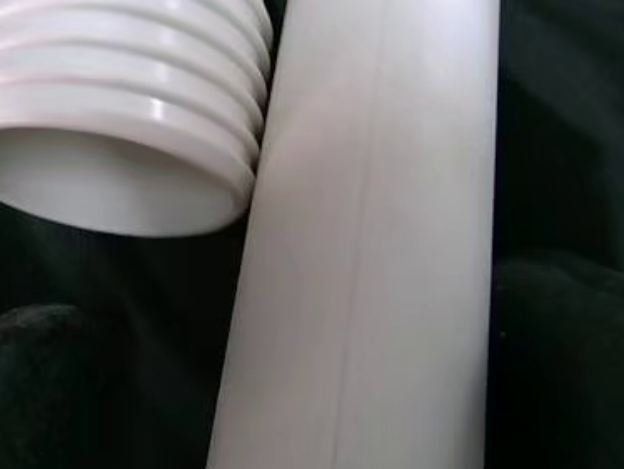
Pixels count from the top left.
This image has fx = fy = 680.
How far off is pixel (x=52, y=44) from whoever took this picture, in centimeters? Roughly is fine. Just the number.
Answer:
7
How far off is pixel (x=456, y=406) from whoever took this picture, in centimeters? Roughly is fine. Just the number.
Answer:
9
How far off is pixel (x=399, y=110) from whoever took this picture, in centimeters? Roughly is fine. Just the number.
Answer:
9
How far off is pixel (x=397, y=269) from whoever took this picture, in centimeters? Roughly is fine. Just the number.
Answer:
9
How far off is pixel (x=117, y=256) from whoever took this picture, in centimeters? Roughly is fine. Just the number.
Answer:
10
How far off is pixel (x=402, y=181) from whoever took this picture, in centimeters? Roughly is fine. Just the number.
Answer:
9
